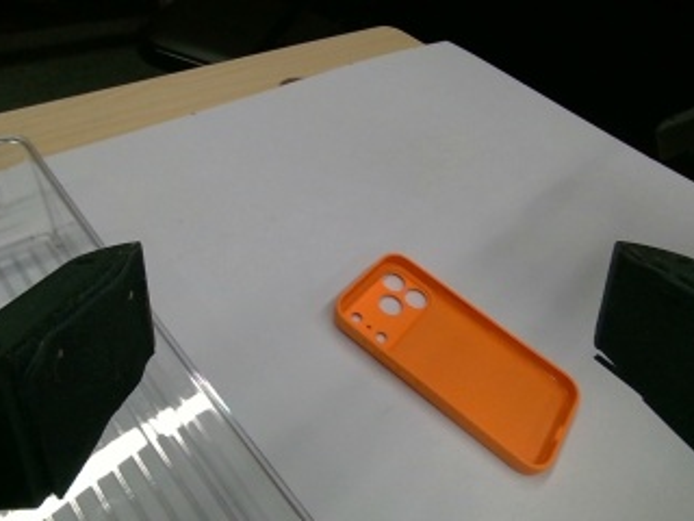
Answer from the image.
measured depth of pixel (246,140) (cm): 40.4
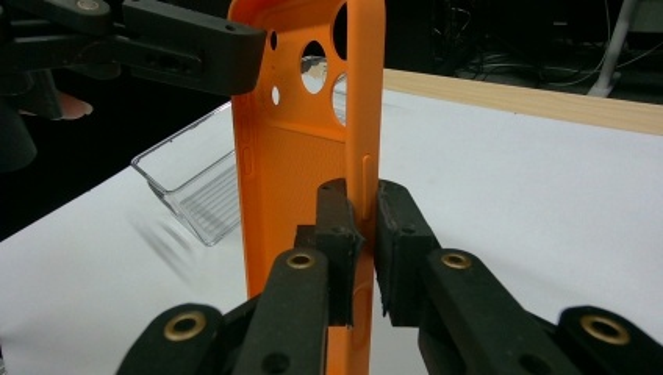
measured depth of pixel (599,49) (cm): 159.3
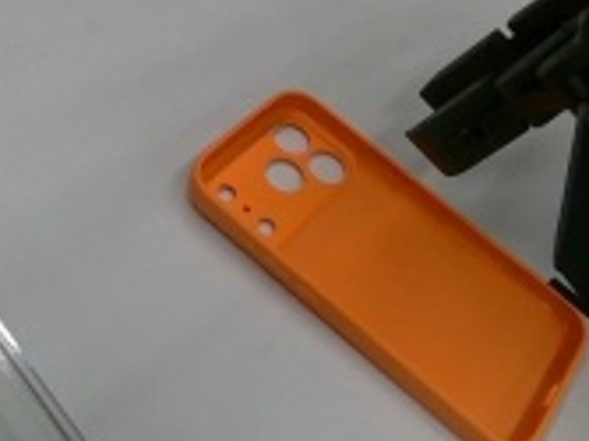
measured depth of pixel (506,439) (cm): 27.7
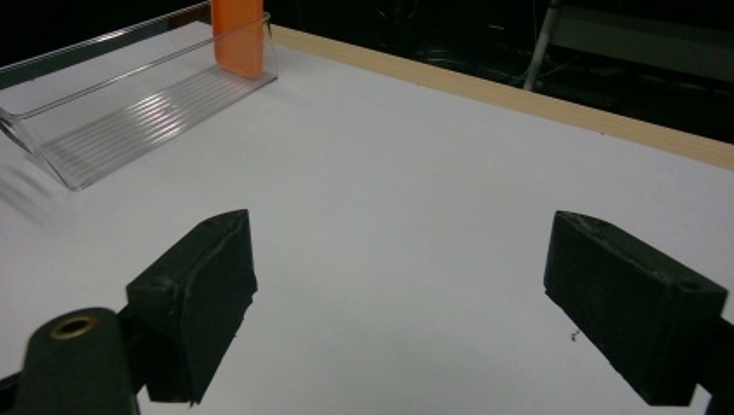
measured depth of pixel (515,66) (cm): 180.1
